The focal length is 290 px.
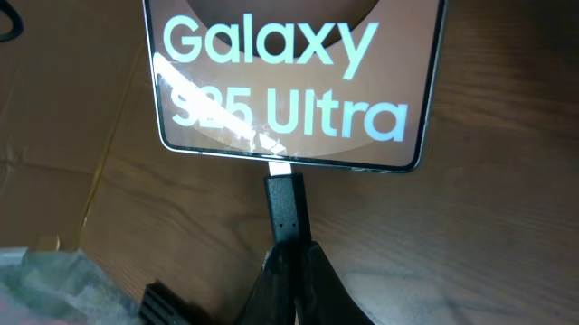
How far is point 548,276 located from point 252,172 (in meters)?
0.384

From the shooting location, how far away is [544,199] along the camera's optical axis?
0.285 m

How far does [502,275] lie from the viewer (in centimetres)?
29.0

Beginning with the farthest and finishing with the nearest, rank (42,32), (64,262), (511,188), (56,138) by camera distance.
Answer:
(64,262), (56,138), (42,32), (511,188)

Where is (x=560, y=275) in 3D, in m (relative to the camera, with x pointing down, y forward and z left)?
(0.105, 0.268, -0.252)

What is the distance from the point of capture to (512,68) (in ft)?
1.053

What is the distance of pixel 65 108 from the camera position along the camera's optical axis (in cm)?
70.6

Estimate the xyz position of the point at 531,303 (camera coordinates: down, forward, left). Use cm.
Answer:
(13.5, 27.4, -23.1)

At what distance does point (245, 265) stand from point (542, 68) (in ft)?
1.488

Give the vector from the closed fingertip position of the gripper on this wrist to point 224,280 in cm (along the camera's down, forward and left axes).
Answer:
(16.0, 38.5, 10.1)

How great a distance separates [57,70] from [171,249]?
19.87 inches

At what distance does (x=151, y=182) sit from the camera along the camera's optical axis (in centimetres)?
64.6

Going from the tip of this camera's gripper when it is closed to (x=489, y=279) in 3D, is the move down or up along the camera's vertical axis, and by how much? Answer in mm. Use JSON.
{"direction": "down", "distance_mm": 85}

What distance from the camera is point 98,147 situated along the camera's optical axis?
0.776 metres

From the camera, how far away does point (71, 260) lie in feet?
2.573

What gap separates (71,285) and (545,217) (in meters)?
1.022

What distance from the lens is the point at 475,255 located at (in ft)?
1.001

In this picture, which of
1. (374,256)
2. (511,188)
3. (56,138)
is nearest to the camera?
(511,188)

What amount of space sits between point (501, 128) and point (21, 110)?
893 millimetres

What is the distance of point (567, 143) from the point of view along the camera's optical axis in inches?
11.17

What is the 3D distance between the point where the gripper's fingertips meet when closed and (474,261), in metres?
0.296

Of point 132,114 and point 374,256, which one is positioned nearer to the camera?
point 374,256

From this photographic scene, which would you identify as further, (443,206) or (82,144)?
(82,144)

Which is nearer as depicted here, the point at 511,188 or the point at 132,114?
the point at 511,188

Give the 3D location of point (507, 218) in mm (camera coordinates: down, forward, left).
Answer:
(58, 297, -226)

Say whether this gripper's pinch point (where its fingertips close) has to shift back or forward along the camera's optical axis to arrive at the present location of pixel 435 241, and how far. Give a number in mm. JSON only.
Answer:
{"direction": "forward", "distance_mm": 233}

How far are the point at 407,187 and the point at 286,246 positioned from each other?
0.302 m
